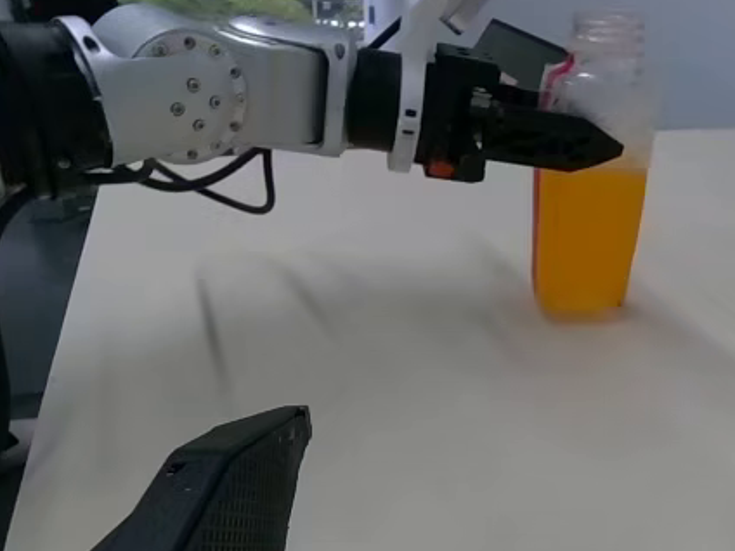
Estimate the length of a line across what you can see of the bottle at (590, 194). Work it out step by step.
Actual size ≈ 17.6 cm
Endpoints: (578, 318), (609, 13)
Size in pixels = sqrt((609 - 578)^2 + (318 - 13)^2) = 307 px
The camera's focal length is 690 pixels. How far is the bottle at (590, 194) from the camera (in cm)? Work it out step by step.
Distance from the camera = focal length * actual size / size in pixels = 690 * 17.6 / 307 = 39.6 cm
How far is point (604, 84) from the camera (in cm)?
33.7
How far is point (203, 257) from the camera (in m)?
0.47
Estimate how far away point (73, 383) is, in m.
0.35
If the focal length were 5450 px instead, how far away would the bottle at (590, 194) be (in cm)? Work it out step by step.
Distance from the camera = focal length * actual size / size in pixels = 5450 * 17.6 / 307 = 312.4 cm
